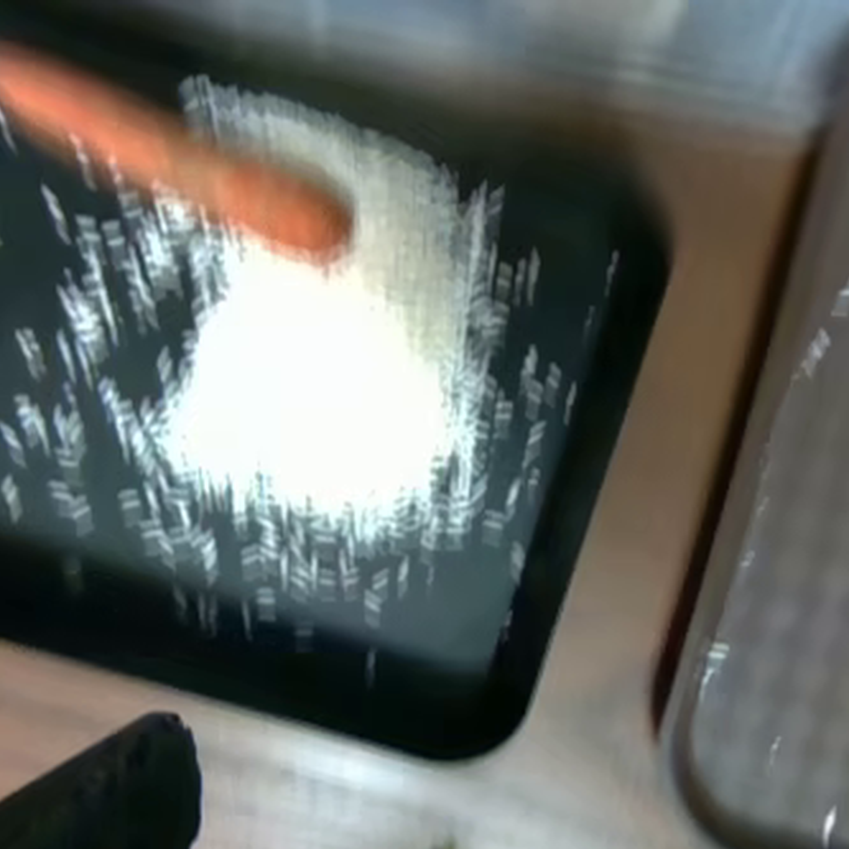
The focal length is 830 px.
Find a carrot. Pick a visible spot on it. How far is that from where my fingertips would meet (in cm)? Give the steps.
Where the fingertips would meet: at (522, 754), depth ≈ 9.5 cm
Carrot: at (62, 105), depth ≈ 25.0 cm
Ahead = object depth - fingertip depth = 25.0 - 9.5 = 15.5 cm
Right of the fingertips ≈ -14.2 cm
Down from the fingertips ≈ -14.2 cm
Straight-line distance = sqrt(ahead^2 + right^2 + down^2) = sqrt(15.5^2 + (-14.2)^2 + (-14.2)^2) = 25.4 cm
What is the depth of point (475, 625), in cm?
28.4
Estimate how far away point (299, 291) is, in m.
0.272
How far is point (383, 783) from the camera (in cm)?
28.7
